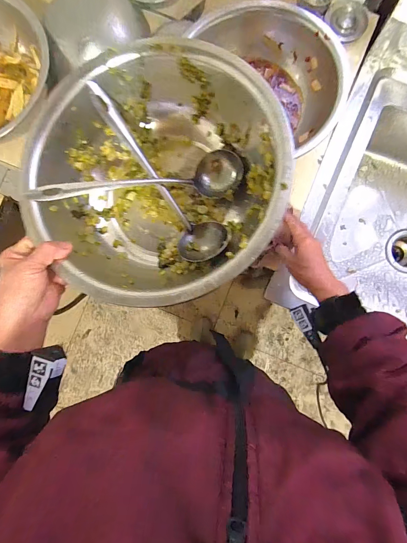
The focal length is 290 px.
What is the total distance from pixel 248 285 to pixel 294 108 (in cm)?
91.0

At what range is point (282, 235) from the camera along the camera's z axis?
517 millimetres

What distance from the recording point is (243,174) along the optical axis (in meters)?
0.408

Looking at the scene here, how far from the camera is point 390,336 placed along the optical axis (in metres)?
0.369

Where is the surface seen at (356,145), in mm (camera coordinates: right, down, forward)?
(321, -263, 615)

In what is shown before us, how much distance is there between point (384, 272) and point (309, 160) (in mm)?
390

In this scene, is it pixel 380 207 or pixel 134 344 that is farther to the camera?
pixel 134 344

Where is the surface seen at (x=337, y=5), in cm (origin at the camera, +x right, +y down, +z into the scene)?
(26.9, -53.2, 58.7)

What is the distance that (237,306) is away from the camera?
1.388m

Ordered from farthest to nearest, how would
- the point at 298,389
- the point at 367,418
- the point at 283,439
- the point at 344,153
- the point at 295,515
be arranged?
the point at 298,389, the point at 344,153, the point at 367,418, the point at 283,439, the point at 295,515

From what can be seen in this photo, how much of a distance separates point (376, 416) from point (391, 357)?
70mm

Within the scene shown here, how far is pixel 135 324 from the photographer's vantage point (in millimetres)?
1409

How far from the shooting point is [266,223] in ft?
1.058

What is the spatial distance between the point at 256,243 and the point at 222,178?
0.484 feet

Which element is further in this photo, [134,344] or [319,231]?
[134,344]

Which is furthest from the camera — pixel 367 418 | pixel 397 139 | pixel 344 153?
pixel 397 139

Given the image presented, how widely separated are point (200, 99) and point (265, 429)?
0.407 meters

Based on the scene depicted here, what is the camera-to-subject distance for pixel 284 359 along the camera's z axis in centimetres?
136.3

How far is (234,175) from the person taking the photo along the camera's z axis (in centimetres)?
41.3

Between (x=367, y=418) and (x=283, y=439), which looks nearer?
(x=283, y=439)

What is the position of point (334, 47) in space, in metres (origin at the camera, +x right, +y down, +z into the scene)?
(0.218, -0.375, 0.491)

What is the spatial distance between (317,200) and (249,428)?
19.53 inches

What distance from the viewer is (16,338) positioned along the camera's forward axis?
12.56 inches
